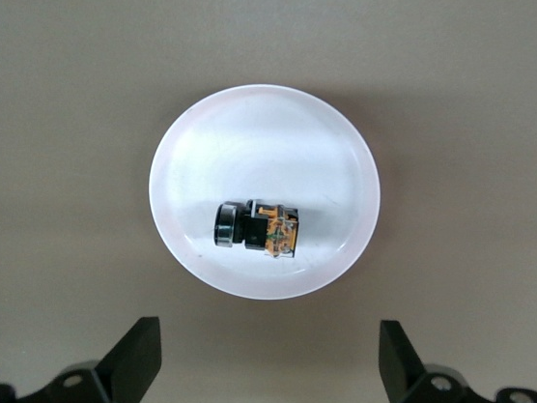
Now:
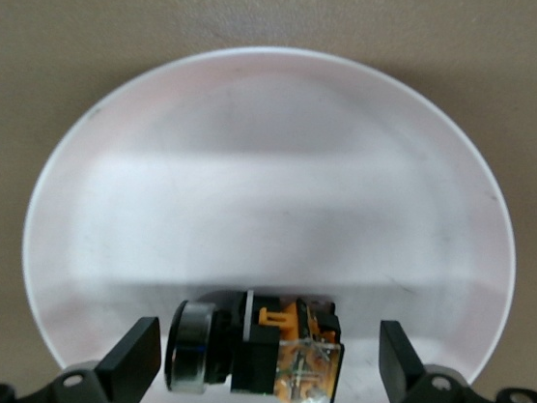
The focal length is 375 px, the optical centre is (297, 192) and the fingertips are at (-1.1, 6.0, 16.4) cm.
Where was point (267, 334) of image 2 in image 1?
[262, 216]
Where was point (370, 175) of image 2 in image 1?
[313, 142]
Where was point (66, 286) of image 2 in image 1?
[163, 198]
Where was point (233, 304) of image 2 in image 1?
[246, 204]
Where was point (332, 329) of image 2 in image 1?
[295, 217]
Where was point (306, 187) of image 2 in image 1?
[283, 147]
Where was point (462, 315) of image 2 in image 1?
[361, 217]
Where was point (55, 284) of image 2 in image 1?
[160, 197]
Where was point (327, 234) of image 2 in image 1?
[293, 172]
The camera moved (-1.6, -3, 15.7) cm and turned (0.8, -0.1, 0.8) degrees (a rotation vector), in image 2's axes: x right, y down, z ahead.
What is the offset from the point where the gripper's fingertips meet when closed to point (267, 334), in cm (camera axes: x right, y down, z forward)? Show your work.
Match in image 1: (262, 216)
Lens distortion: small
With the camera's turn undone = (262, 216) rotated by (-0.8, 0.1, -0.8) degrees = (263, 222)
Shift in y = 222 - 334 = -112 px
Pixels from centre = 222 - 192 = 30 px
Depth = (focal length * move down - pixels from centre * move ahead) / shift = (375 * (-3) - 30 * 15.7) / (-112) = (-1125 - 471) / (-112) = -1596 / (-112) = 14.2 cm
Right of the camera = (x - centre x) * depth / focal length = (267 - 297) * 14.2 / 375 = -1.1 cm
Down from the camera = (y - centre y) * depth / focal length = (334 - 192) * 14.2 / 375 = 5.4 cm
Offset = (right, down, depth) - fingertips = (-1.1, 5.4, 14.2) - (-1.1, 6.0, 16.4) = (0.0, -0.6, -2.2) cm
Is that point where the fingertips would close? yes
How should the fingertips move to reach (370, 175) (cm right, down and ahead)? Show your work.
Match in image 1: (313, 142)
Lens distortion: small
With the camera's turn undone = (313, 142) rotated by (-0.8, 0.1, -0.8) degrees = (313, 147)
Shift in x = 313 - 370 = -57 px
Pixels from centre = 313 - 297 = 16 px
Depth = (focal length * move right - pixels from centre * move ahead) / shift = (375 * (-1.6) - 16 * 15.7) / (-57) = (-600 - 251.2) / (-57) = -851.2 / (-57) = 14.9 cm
Right of the camera = (x - centre x) * depth / focal length = (370 - 297) * 14.9 / 375 = 2.9 cm
Down from the camera = (y - centre y) * depth / focal length = (175 - 192) * 14.9 / 375 = -0.7 cm
Offset = (right, down, depth) - fingertips = (2.9, -0.7, 14.9) - (-1.1, 6.0, 16.4) = (4.0, -6.7, -1.5) cm
Is that point where the fingertips would close? no
